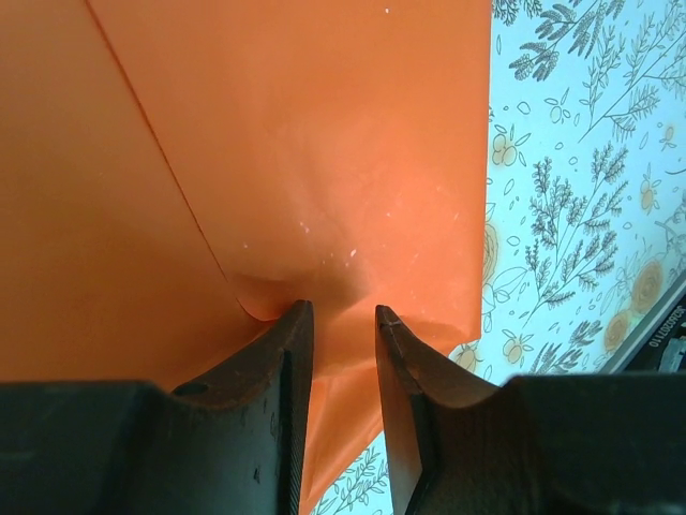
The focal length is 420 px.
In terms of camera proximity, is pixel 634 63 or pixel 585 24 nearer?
pixel 585 24

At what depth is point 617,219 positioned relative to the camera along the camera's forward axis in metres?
0.252

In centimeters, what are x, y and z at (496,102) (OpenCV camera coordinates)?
(7.0, -6.9, 18.4)

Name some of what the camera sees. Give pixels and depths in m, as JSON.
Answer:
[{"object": "printed cloth", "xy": [580, 214], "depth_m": 0.232}]

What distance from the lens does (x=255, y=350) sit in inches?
3.96

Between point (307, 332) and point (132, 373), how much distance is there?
5.5cm

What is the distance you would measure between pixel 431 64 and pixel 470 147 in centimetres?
3.9

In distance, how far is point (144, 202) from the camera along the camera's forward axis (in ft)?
0.393

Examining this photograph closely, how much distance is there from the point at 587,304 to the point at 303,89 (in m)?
0.219

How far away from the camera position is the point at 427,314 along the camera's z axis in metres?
0.185

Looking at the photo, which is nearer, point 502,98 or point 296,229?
point 296,229

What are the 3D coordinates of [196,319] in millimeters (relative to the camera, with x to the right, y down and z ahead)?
(-46, 20, 135)

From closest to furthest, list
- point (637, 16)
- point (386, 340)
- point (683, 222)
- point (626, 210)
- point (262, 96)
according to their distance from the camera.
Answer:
point (386, 340), point (262, 96), point (637, 16), point (626, 210), point (683, 222)

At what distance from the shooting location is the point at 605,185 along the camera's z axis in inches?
9.37

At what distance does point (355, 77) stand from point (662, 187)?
0.793 ft

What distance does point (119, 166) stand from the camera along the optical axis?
4.52 inches

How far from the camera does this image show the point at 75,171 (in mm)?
110

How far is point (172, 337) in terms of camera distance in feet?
0.434
